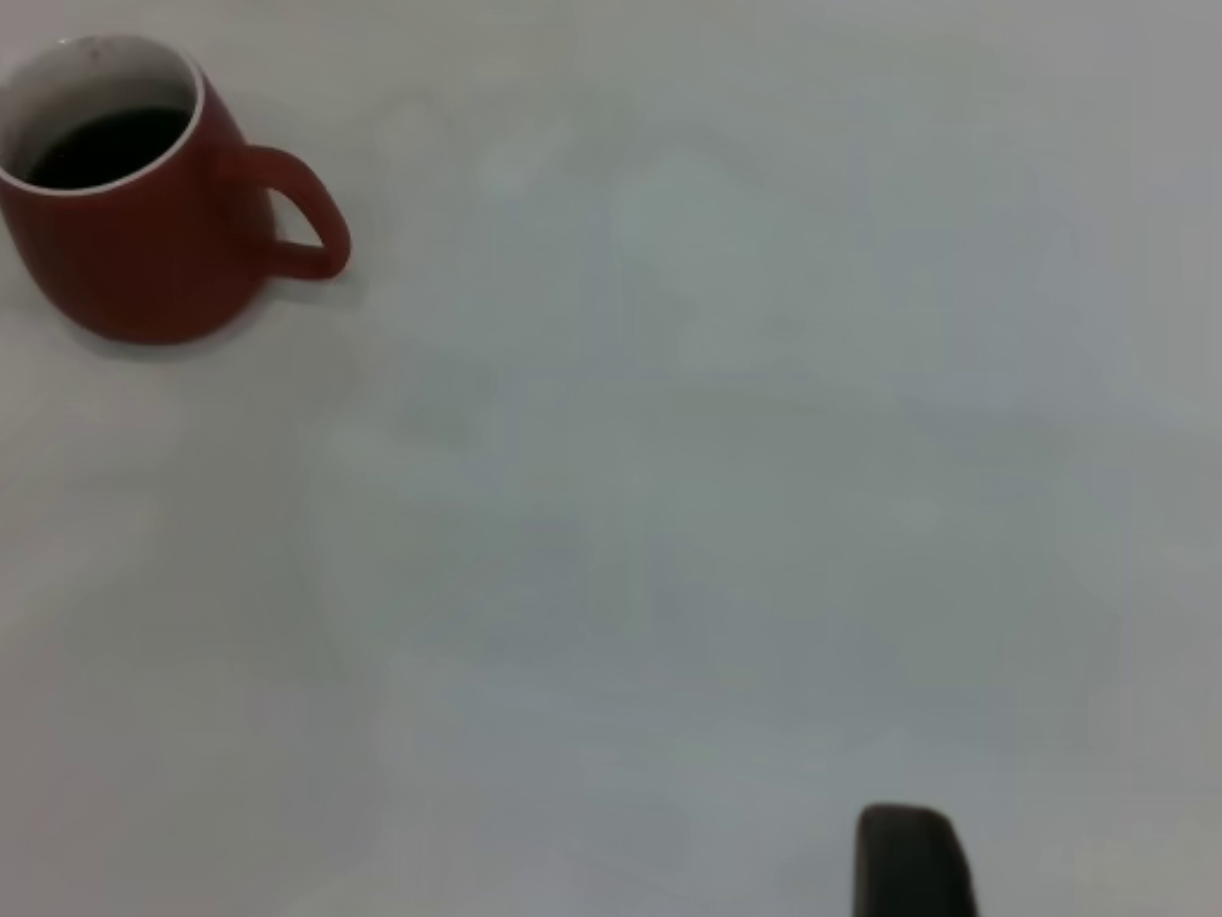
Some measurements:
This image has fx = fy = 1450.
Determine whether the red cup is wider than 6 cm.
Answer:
Yep
